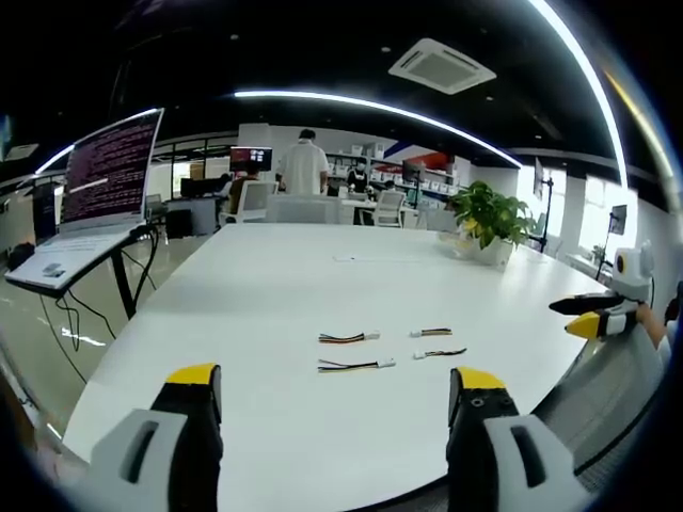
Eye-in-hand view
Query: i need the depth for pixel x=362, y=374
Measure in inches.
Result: Roughly 10.1 inches from the viewpoint.
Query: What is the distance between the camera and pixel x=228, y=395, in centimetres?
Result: I'd say 19.9 centimetres.
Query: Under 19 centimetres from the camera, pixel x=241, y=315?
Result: nope
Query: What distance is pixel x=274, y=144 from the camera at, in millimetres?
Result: Close to 4883 millimetres.
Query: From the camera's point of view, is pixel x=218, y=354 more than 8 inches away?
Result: yep
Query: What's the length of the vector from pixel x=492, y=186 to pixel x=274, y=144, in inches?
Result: Straight line: 244.2 inches.
